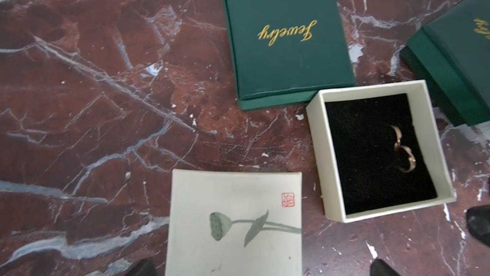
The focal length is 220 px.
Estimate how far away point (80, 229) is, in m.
0.153
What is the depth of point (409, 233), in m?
0.180
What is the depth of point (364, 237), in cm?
17.5
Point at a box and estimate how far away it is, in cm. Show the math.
Position in the image: (410, 91)
Edge pixels: (316, 159), (438, 135)
Size in the image = √((438 - 316)² + (159 - 135)²) = 124 px
Actual size ≈ 9.0 cm
Depth = focal length × actual size / size in the image = 220 × 9.0 / 124 = 16.0 cm
